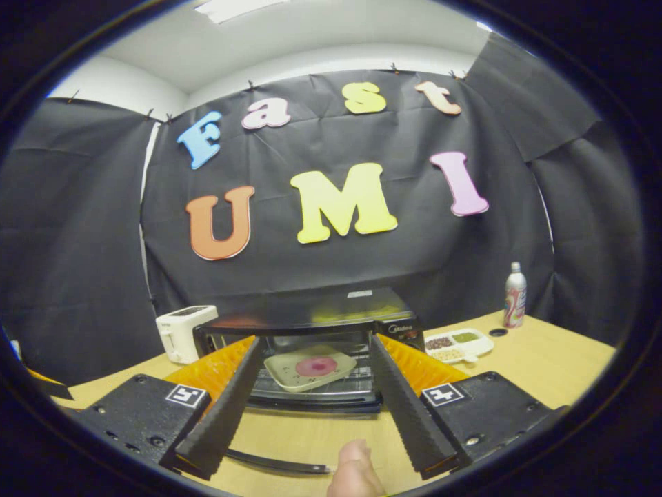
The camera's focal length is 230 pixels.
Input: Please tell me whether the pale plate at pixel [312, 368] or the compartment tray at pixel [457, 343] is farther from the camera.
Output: The compartment tray is farther.
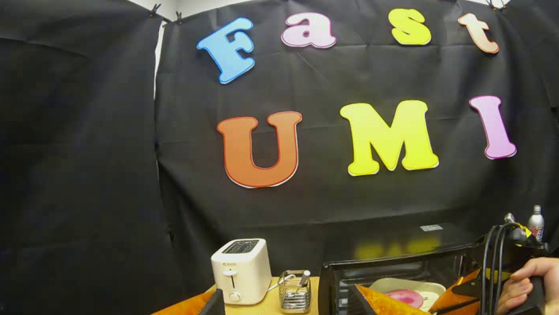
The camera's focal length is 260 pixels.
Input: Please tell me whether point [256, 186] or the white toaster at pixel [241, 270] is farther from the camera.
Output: Point [256, 186] is farther.
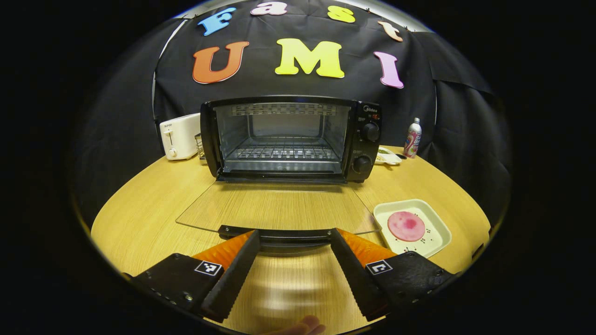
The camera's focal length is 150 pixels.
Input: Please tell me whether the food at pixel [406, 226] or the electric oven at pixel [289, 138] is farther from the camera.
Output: The electric oven is farther.
